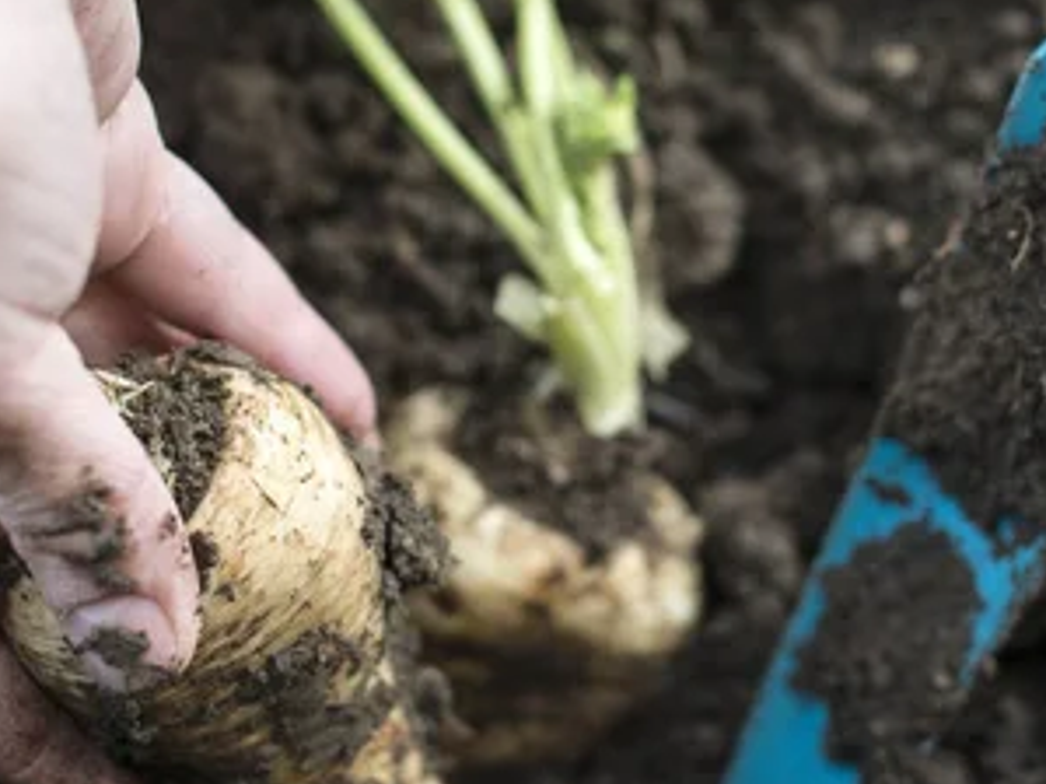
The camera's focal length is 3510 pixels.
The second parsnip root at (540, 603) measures 6.4 cm across.
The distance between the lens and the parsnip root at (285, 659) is 66.9 cm.
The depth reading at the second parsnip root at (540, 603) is 75.1 cm.
